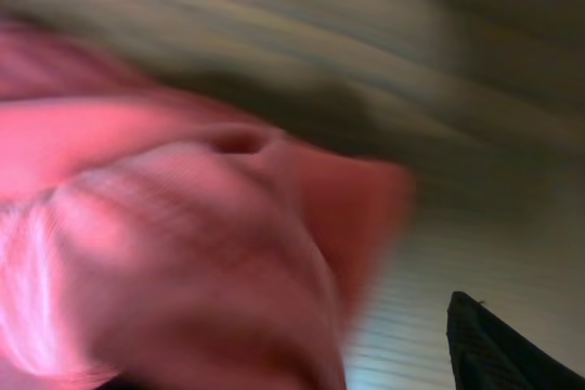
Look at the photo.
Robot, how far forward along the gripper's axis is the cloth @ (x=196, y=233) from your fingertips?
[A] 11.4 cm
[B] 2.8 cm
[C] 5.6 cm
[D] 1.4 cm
B
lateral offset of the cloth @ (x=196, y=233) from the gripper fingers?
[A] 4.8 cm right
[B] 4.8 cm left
B
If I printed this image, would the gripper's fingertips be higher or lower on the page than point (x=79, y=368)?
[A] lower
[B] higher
B
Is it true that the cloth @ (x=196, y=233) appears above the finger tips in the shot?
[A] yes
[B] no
A
